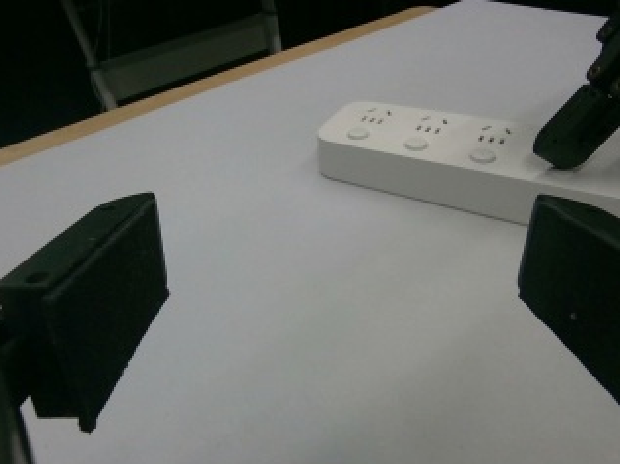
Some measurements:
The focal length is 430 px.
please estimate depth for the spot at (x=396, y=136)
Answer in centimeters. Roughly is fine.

30 centimeters

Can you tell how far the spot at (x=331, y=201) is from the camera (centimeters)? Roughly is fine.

30 centimeters

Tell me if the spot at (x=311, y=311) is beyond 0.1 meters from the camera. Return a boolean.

true

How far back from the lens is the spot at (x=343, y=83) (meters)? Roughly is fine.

0.47 meters

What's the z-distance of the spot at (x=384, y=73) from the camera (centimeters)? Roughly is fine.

48 centimeters

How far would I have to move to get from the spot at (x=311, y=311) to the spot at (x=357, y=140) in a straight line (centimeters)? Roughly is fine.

13 centimeters

